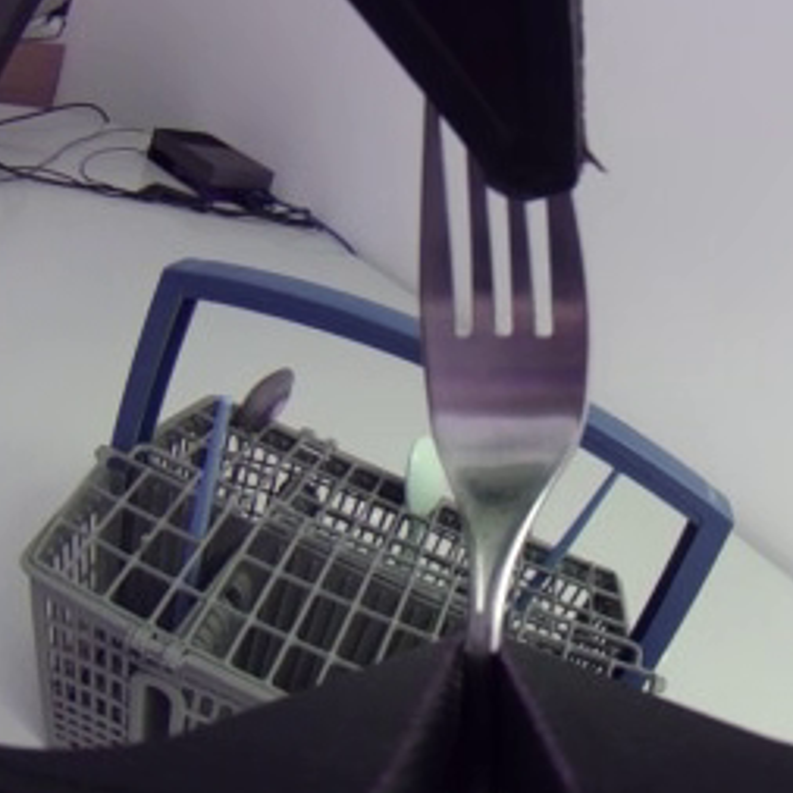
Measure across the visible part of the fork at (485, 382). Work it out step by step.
Actual size ≈ 2.4 cm
Opposite edges: (427, 382), (584, 382)
Size in the image = 584 - 427 = 157 px
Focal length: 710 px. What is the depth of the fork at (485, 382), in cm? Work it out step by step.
Depth = focal length · actual size / size in the image = 710 · 2.4 / 157 = 10.9 cm
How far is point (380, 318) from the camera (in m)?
0.217
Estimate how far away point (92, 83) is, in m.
1.503
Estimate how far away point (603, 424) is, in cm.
22.3
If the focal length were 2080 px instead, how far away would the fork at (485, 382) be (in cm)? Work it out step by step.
Depth = focal length · actual size / size in the image = 2080 · 2.4 / 157 = 31.8 cm
